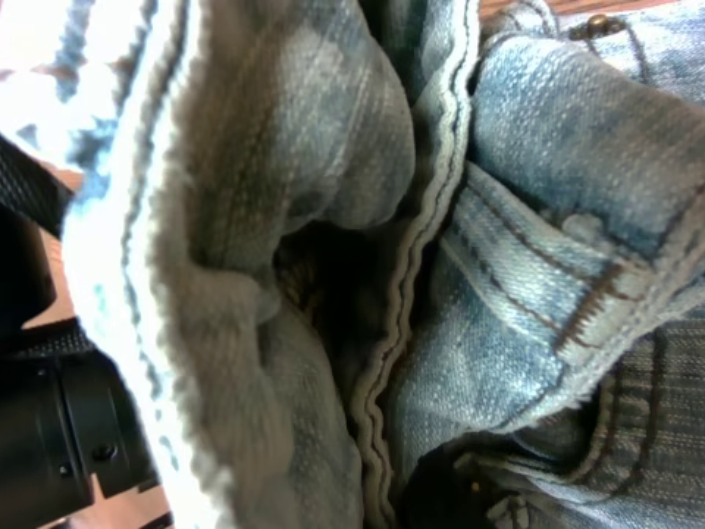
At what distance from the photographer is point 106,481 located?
145mm

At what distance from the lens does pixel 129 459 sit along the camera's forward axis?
14.6 cm

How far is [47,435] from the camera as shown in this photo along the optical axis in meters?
0.132

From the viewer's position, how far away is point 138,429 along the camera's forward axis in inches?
5.73

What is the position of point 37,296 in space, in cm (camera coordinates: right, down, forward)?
(-8.5, 0.8, 12.8)

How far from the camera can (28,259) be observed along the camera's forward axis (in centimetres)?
12.6

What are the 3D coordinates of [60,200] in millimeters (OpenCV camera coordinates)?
(-79, -17, 129)

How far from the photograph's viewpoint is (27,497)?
131 mm

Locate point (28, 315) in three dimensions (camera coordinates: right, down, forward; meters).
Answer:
(-0.086, 0.013, 0.127)

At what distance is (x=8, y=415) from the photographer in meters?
0.128

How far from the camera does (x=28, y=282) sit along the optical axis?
0.413ft

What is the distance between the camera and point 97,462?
5.51 inches
